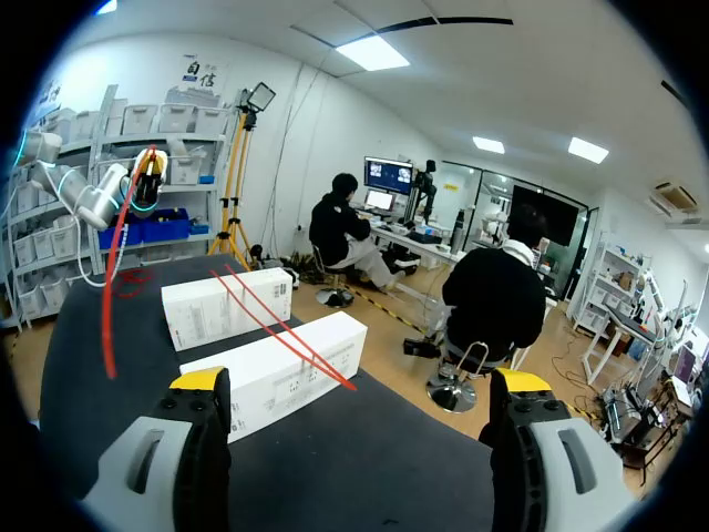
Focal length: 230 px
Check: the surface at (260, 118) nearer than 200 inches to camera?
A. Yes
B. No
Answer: A
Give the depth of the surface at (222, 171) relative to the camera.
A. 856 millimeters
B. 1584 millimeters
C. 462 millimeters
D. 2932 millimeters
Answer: B
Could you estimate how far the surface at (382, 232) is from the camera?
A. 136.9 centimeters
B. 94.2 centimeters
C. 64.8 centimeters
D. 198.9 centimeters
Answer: D
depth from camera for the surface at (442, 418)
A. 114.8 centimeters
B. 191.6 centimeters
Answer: A
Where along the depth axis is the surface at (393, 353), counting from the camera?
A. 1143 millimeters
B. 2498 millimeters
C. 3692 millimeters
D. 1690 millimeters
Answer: D
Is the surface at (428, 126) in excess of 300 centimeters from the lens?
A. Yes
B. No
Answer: A
